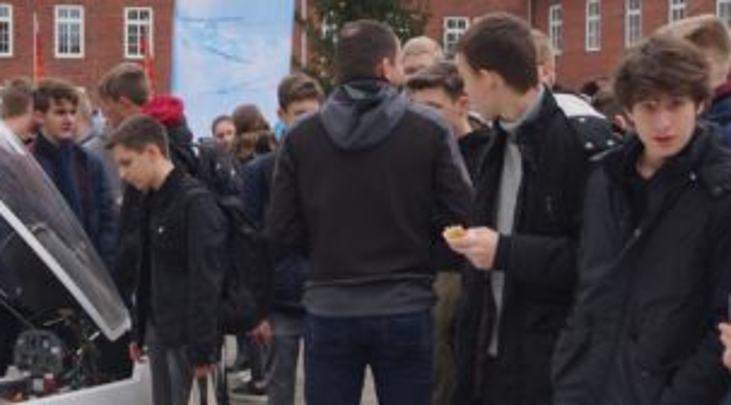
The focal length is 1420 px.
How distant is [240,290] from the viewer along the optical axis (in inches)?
252

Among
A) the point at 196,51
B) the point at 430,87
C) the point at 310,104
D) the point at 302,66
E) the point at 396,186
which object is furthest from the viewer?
the point at 302,66

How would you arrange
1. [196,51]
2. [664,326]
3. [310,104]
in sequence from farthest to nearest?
[196,51] → [310,104] → [664,326]

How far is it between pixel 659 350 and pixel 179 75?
1156 cm

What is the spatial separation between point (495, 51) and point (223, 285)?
2.35m

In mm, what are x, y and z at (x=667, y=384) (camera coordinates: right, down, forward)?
(785, 478, 3774)

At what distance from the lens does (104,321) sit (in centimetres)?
641

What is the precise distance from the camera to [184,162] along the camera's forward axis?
7126mm

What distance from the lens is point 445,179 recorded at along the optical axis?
201 inches

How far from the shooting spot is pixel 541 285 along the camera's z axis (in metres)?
4.24

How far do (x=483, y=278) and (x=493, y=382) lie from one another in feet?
1.08

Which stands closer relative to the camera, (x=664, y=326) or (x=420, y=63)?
(x=664, y=326)

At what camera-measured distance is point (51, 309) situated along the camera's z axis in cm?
634

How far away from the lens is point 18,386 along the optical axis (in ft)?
20.6

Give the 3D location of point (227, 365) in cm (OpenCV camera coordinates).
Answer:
(-110, 131, 1128)

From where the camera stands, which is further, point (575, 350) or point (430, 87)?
point (430, 87)

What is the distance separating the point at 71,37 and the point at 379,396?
52584 millimetres

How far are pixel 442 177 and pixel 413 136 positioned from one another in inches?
7.1

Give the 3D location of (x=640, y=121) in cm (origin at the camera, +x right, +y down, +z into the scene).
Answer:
(72, -21, 382)

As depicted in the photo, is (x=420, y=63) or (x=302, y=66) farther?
(x=302, y=66)

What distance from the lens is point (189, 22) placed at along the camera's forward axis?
1499 cm

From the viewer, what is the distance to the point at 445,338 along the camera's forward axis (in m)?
6.06

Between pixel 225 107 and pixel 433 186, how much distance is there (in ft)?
31.2
